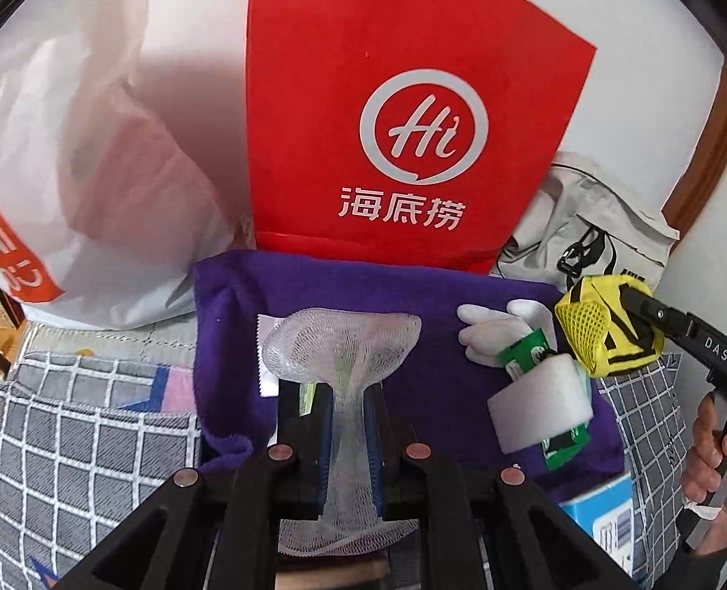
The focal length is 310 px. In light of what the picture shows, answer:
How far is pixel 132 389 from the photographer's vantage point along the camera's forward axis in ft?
0.574

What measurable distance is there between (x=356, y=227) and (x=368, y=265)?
1.38 inches

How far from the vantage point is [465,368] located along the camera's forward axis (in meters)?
0.246

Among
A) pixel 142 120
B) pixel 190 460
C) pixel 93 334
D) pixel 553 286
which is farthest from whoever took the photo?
pixel 553 286

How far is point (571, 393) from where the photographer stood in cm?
15.6

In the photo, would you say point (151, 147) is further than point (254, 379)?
No

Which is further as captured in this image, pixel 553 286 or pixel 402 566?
pixel 553 286

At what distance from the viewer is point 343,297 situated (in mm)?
251

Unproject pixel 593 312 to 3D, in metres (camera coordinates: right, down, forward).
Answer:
(0.146, 0.008, 0.154)

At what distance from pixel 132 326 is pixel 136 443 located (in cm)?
8.9

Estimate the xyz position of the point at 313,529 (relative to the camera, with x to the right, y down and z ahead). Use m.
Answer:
(-0.017, 0.082, 0.083)

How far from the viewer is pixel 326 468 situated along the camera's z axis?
0.072 metres

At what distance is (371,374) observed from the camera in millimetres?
131

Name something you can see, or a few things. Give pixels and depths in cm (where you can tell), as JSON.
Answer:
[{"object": "white plastic bag", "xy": [77, 168]}, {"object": "purple towel", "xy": [452, 388], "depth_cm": 23.2}, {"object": "blue box", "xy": [606, 517]}, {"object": "white foam block", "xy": [537, 408], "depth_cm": 17.5}, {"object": "red paper bag", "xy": [402, 118], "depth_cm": 16.6}, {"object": "white mesh net sleeve", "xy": [342, 338]}]

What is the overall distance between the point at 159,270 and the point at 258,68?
14.5 centimetres

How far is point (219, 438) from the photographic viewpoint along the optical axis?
0.478 feet

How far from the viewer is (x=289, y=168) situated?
0.625ft

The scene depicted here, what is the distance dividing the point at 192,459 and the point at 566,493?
0.883 feet
